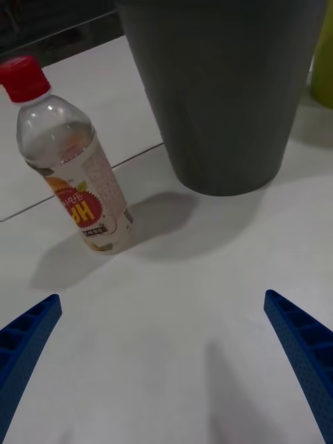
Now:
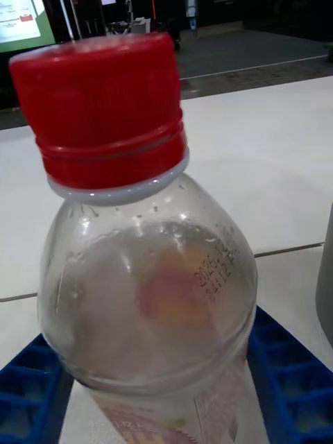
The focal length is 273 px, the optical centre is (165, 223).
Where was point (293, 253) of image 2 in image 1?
[161, 145]
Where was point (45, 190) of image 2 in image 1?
out of view
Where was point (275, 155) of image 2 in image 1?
hidden
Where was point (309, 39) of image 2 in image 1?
out of view
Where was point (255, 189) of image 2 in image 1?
[137, 114]
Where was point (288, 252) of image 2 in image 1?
[159, 145]
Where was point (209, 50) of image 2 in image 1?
out of view
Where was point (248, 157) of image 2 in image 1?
[131, 92]
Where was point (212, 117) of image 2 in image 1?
[100, 66]
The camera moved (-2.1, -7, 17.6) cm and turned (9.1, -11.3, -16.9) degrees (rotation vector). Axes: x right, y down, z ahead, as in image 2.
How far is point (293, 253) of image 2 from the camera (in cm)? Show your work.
Match in image 1: (161, 145)
Lens distortion: small
Corrected for the turn = (161, 145) rotated by (-9.1, 11.3, 16.9) degrees = (231, 199)
Parallax in x = 231 - 293 = -62 px
Pixels from centre = 231 - 165 = 66 px
Depth = (focal length · move right - pixels from centre · move ahead) / parallax = (273 · (-2.1) - 66 · 17.6) / (-62) = (-573.3 - 1161.6) / (-62) = -1734.9 / (-62) = 28.0 cm
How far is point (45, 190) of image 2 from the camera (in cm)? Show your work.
Match in image 1: out of view, so can't triangulate
Estimated depth ≈ 43.6 cm
